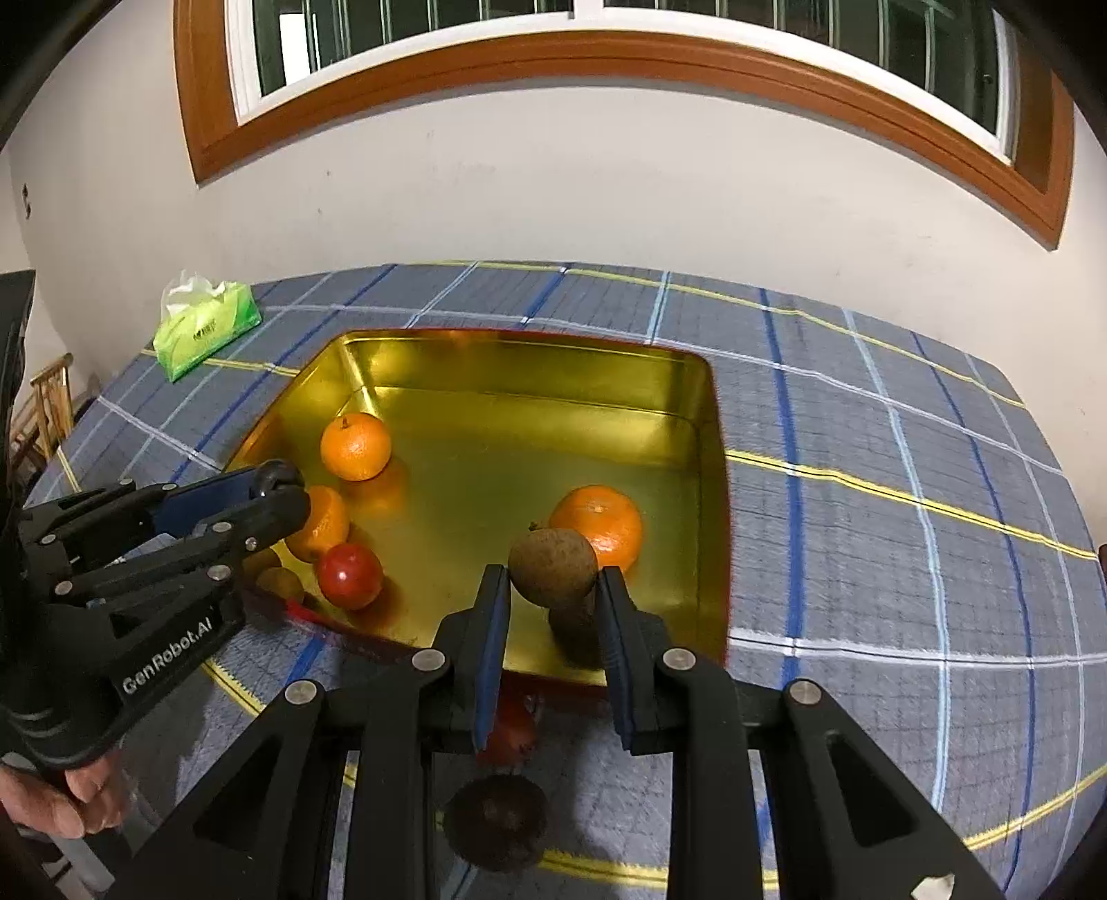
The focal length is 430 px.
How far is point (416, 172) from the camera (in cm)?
48.0
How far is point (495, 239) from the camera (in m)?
0.54
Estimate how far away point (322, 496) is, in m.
0.19
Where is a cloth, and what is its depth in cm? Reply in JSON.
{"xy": [912, 561], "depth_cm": 17.7}
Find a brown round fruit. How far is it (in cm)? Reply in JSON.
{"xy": [551, 563], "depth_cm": 11.4}
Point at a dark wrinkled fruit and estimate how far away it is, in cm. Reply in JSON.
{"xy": [493, 823], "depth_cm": 10.3}
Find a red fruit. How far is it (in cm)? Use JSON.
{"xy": [351, 576], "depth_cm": 16.3}
